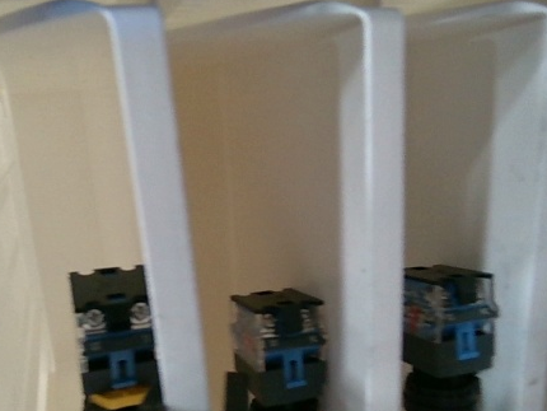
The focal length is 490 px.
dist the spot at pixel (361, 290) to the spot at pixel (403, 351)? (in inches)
roughly 2.7 inches
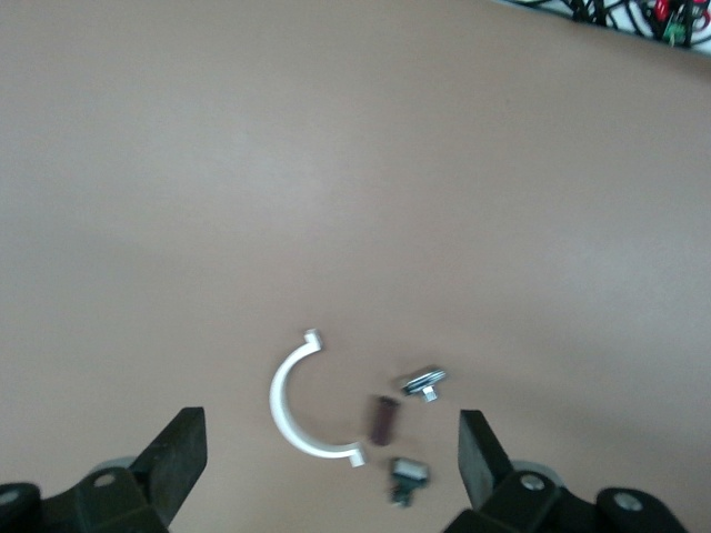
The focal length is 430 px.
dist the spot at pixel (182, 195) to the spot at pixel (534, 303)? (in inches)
roughly 20.2 inches
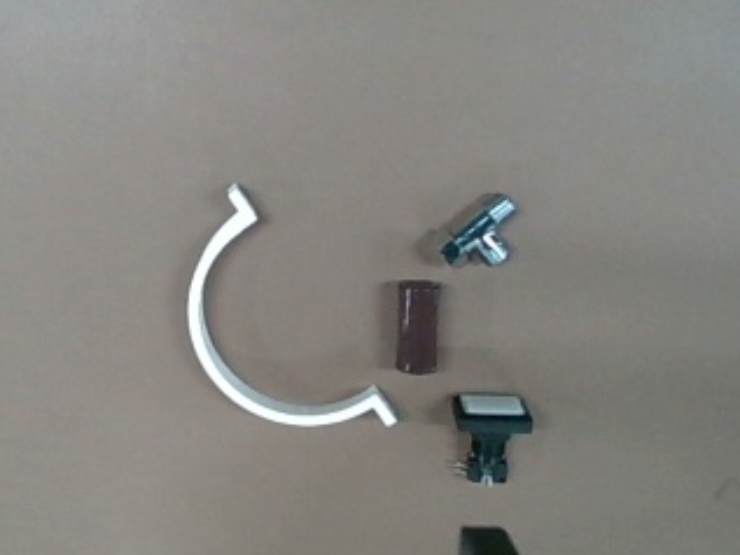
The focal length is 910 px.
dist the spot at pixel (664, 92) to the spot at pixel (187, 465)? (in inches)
roughly 16.7 inches
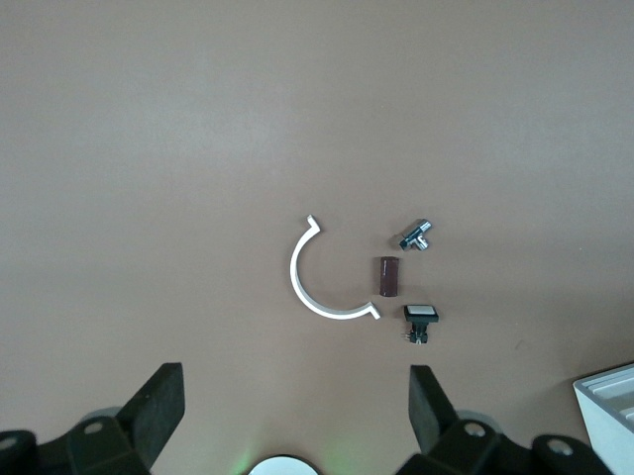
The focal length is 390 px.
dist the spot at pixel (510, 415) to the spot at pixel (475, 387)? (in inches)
roughly 3.3 inches
